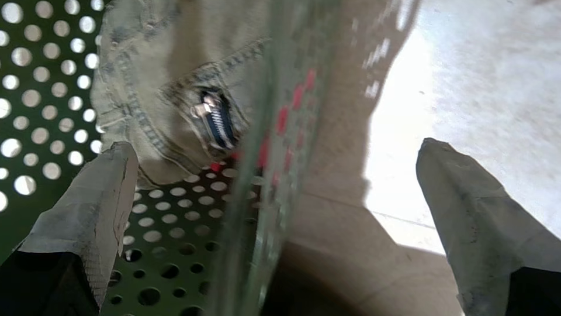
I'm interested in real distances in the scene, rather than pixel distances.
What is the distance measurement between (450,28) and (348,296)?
379 millimetres

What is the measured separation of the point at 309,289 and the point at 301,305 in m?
0.057

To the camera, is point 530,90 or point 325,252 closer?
point 530,90

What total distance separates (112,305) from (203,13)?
24.4 cm

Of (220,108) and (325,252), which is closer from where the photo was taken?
(220,108)

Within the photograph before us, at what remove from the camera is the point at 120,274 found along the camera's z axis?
32.2 centimetres

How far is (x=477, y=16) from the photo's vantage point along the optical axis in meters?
0.374

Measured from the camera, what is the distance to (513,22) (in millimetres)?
367

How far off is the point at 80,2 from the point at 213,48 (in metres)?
0.174

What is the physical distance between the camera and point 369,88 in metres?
0.432

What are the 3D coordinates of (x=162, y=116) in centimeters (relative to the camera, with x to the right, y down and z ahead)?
(-10.1, -3.6, 31.4)

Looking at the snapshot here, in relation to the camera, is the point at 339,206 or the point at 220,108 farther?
the point at 339,206

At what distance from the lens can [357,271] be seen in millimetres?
538

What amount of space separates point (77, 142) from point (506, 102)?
0.449m

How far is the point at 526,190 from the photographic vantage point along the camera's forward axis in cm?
42.1

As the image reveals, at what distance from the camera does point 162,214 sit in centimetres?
39.1

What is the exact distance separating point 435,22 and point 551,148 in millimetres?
171

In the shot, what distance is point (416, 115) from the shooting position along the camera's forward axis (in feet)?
1.403

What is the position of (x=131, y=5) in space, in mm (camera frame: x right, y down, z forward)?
(-127, -129, 309)

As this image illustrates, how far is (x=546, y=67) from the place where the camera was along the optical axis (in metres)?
0.372

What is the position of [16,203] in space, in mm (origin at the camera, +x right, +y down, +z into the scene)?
(-257, 44, 340)
